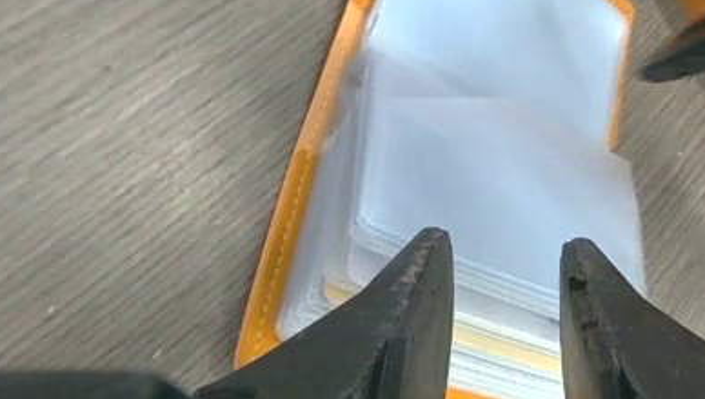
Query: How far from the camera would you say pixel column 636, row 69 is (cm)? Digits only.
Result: 27.2
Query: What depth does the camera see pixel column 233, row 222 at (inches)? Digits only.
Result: 7.7
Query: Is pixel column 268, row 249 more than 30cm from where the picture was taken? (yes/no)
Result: no
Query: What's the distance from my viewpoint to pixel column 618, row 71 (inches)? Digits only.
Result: 10.2
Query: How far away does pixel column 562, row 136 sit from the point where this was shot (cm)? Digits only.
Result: 22.5
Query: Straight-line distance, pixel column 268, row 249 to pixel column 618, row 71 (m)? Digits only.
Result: 0.138
